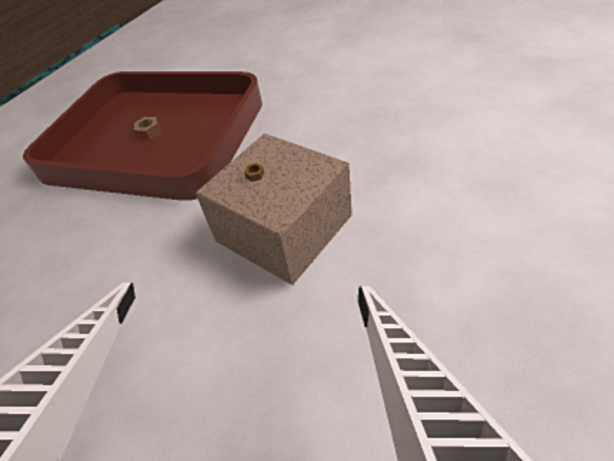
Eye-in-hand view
Q: Which is nearer to us in this shot, the box at [279, 206] or the spot at [521, 6]?
A: The box at [279, 206].
Q: I want to know how far the tray at [174, 149] is from the nut at [252, 171]. In millimetres, please.
A: 126 millimeters.
Q: Which is nearer in depth, the nut at [252, 171] or the tray at [174, 149]?
A: The nut.
Q: what depth is the spot at [294, 241] at
In millimetres, please.
A: 222 millimeters.
Q: From this vantage point, how far off is the spot at [132, 256] in millimetres?
A: 269 millimeters.
Q: What is the distance between the camera and the spot at [436, 264] in millimetres?
A: 240 millimeters.
Q: Who is nearer to the camera, the spot at [434, 227] or the spot at [423, 152]?
A: The spot at [434, 227].
Q: Guess how far the spot at [262, 187] is from the lens. In millimetres, please.
A: 232 millimeters.
